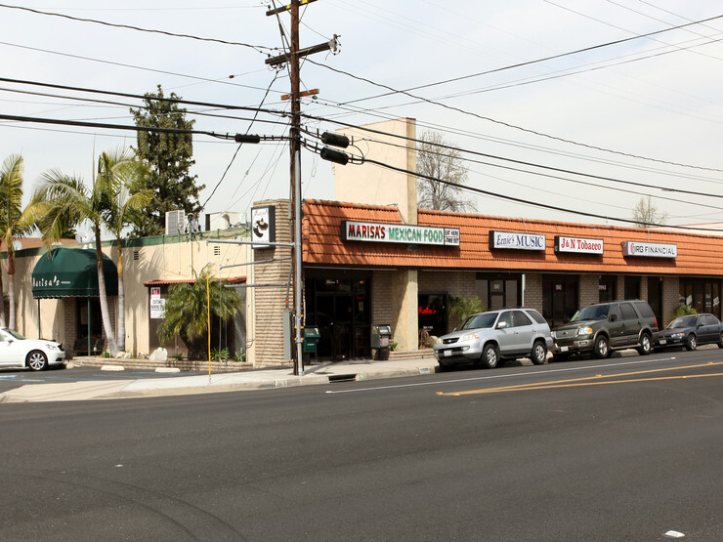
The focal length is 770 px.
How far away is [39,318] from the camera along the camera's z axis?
105 feet

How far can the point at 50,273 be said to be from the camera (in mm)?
29328

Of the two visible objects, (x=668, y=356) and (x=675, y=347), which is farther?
(x=675, y=347)

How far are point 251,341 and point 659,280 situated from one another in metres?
23.8

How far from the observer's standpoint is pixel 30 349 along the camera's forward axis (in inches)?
1051

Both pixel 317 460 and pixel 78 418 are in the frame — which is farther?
pixel 78 418

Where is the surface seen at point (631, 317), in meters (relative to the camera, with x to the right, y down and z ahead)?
(9.82, 1.71, 27.65)

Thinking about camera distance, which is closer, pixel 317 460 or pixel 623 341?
pixel 317 460

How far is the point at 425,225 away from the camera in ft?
89.5

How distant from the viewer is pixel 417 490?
7.66 m

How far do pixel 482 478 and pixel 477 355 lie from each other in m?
14.8

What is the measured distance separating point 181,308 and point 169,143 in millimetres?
27880

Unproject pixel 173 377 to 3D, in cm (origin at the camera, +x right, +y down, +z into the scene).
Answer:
(-522, 297, 2194)

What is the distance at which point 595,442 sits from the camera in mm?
9886

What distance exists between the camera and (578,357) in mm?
28597

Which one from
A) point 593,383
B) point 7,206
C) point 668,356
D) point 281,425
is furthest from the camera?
point 7,206

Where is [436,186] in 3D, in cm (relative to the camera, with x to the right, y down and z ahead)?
(533, -606, 5503)

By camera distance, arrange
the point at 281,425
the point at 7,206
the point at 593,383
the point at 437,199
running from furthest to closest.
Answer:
the point at 437,199 > the point at 7,206 > the point at 593,383 > the point at 281,425

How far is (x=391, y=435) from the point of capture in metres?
10.7

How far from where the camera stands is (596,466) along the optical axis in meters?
8.55

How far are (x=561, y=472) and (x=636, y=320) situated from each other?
2102 centimetres

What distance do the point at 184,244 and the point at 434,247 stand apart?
8.80 metres

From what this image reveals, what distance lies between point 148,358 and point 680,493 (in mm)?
23029
